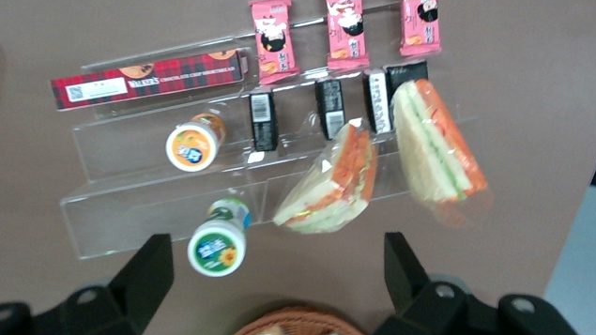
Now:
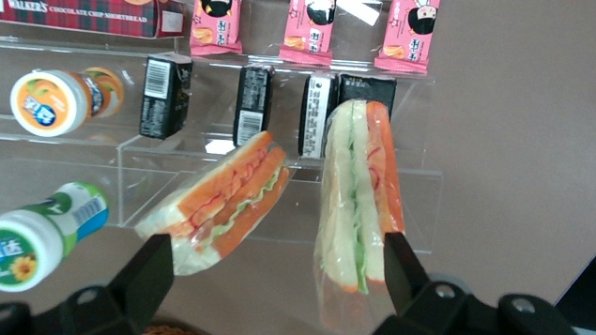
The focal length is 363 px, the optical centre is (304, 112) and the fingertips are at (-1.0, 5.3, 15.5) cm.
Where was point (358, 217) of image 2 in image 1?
[441, 156]
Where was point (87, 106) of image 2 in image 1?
[218, 141]
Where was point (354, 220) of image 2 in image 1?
[439, 158]
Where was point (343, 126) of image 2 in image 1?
[405, 102]
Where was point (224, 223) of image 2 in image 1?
[358, 184]
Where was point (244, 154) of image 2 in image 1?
[346, 140]
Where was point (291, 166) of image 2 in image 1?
[373, 142]
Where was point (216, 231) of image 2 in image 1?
[358, 189]
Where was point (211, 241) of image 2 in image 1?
[359, 195]
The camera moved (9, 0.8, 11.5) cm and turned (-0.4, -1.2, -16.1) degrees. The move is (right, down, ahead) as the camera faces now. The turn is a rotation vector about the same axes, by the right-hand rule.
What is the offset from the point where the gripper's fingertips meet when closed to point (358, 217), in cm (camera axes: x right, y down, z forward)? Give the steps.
In image 1: (441, 156)
Lens distortion: small
Corrected for the turn = (441, 156) rotated by (0.4, 1.2, 16.1) degrees = (432, 191)
Parallax in x = 432 - 358 = 74 px
Pixels from centre = 432 - 304 = 128 px
Depth = (focal length × move right - pixels from centre × move ahead) / parallax = (363 × 9 - 128 × 11.5) / 74 = (3267 - 1472) / 74 = 1795 / 74 = 24.3 cm
Right of the camera = (x - centre x) × depth / focal length = (358 - 304) × 24.3 / 363 = 3.6 cm
Down from the camera = (y - centre y) × depth / focal length = (217 - 112) × 24.3 / 363 = 7.0 cm
Offset = (right, down, depth) - fingertips = (3.6, 7.0, 24.3) - (-1.0, 5.3, 15.5) = (4.6, 1.7, 8.8) cm
Between the fingers? no
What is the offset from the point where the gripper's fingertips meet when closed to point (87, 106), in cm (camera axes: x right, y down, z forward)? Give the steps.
In image 1: (218, 141)
Lens distortion: small
Corrected for the turn = (218, 141) rotated by (0.4, 1.2, 16.1) degrees = (222, 115)
Parallax in x = 222 - 87 = 135 px
Pixels from centre = 222 - 304 = -82 px
Depth = (focal length × move right - pixels from centre × move ahead) / parallax = (363 × 9 - (-82) × 11.5) / 135 = (3267 - (-943)) / 135 = 4210 / 135 = 31.2 cm
Right of the camera = (x - centre x) × depth / focal length = (87 - 304) × 31.2 / 363 = -18.7 cm
Down from the camera = (y - centre y) × depth / focal length = (106 - 112) × 31.2 / 363 = -0.5 cm
Offset = (right, down, depth) - fingertips = (-18.7, -0.5, 31.2) - (-1.0, 5.3, 15.5) = (-17.7, -5.8, 15.7) cm
Between the fingers? no
